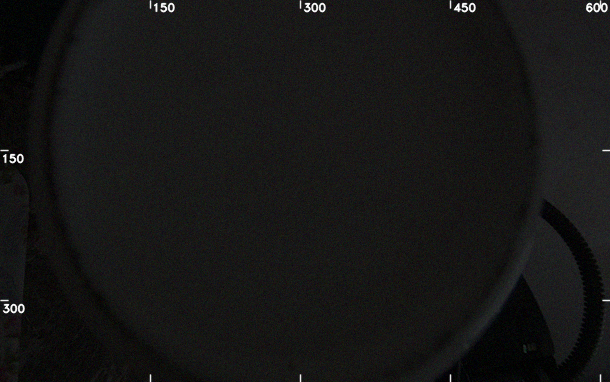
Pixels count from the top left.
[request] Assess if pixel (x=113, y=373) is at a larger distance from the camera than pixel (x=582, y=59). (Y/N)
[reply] N.
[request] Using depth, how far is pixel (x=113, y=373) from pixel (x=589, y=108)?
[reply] About 68.6 cm.
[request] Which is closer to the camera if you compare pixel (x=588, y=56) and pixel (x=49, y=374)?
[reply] Pixel (x=49, y=374).
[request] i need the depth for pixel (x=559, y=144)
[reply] About 55.9 cm.
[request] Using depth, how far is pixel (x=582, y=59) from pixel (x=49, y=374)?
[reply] About 71.4 cm.
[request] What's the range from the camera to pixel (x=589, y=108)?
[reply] About 53.6 cm.
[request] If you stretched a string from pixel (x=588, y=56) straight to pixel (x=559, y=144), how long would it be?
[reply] About 12.5 cm.
